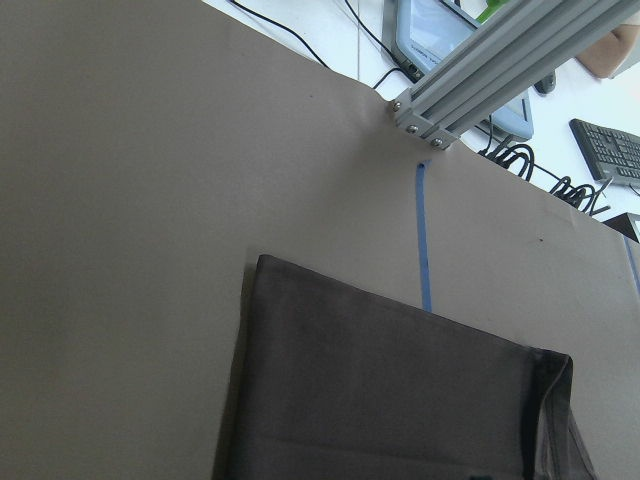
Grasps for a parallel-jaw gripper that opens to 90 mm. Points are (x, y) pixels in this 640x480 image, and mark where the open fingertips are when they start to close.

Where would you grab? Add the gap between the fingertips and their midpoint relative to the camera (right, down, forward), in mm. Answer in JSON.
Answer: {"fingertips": [[525, 369], [573, 389]], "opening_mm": 71, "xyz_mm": [211, 125, 425]}

